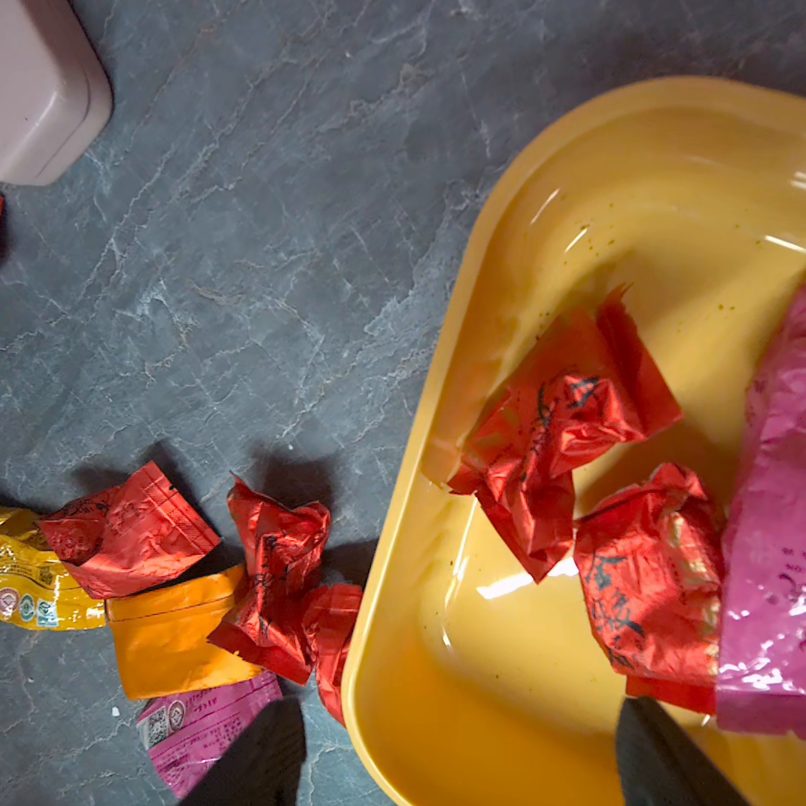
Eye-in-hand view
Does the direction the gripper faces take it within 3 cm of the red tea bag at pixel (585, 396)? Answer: no
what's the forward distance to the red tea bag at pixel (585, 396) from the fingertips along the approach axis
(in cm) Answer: 8.4 cm
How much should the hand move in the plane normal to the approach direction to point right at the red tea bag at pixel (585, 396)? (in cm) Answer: right 4.0 cm, up 3.0 cm
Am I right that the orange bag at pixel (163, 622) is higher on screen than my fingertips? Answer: yes
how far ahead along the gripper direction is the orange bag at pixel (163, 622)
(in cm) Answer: 14.4 cm
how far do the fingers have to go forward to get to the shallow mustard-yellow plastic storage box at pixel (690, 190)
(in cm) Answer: 12.3 cm
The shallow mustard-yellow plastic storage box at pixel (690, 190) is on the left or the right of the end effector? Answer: right
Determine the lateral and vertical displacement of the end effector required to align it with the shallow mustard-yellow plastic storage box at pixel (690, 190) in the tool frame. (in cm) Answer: right 7.7 cm, up 8.4 cm
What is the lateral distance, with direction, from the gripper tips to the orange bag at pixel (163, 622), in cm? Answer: left 16.0 cm
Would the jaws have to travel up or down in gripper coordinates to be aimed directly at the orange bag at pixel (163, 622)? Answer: down
